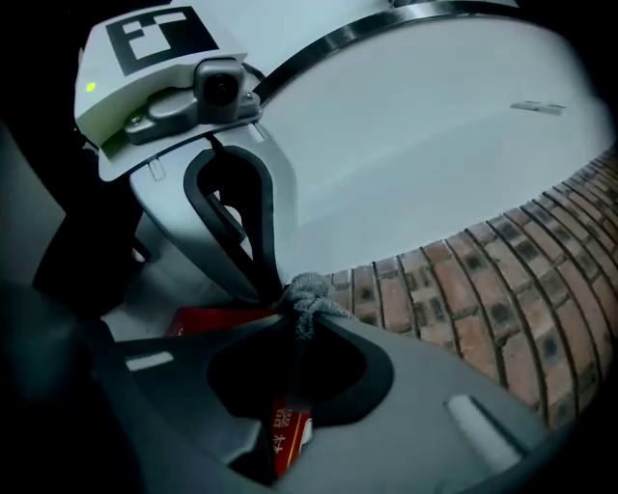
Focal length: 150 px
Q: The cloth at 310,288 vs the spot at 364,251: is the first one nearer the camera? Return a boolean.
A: true
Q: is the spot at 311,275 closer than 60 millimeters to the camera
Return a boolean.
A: false
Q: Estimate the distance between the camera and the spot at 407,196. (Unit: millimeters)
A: 295
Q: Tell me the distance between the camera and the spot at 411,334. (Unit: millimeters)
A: 192
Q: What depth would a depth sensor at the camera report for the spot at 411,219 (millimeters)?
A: 300
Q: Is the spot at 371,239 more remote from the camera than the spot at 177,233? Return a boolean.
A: true
